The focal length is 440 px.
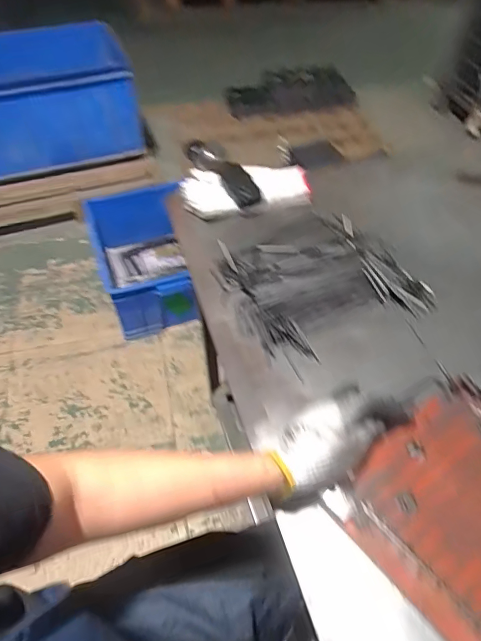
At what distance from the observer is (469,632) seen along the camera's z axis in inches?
14.01

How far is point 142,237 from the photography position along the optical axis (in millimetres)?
1839

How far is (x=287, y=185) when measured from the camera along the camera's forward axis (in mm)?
829

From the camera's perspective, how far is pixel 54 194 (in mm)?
2007

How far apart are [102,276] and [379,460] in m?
1.563

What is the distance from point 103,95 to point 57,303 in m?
0.938

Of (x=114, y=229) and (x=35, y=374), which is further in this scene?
(x=114, y=229)

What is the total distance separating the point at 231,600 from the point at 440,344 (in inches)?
16.57

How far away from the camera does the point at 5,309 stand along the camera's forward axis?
165.2cm

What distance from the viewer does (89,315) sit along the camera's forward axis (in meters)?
1.650

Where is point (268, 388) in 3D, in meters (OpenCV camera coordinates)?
(0.036, 0.087, 0.554)

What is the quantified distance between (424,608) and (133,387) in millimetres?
1158

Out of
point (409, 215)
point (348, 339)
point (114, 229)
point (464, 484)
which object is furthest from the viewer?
point (114, 229)

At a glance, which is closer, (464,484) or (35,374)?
(464,484)

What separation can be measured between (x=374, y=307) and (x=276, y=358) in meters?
0.161

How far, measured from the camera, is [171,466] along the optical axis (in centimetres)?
37.8

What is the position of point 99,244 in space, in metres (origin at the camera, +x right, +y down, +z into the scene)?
(-0.556, -0.294, 1.814)

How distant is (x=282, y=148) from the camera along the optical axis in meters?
1.995

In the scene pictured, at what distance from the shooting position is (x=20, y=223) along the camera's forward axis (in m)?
1.964

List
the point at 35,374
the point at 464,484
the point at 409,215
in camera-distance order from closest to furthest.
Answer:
the point at 464,484, the point at 409,215, the point at 35,374

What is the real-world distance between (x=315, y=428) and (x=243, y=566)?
0.222m

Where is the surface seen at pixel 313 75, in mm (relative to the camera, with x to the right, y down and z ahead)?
(349, -1150, 2208)

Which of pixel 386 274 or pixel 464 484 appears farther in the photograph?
pixel 386 274
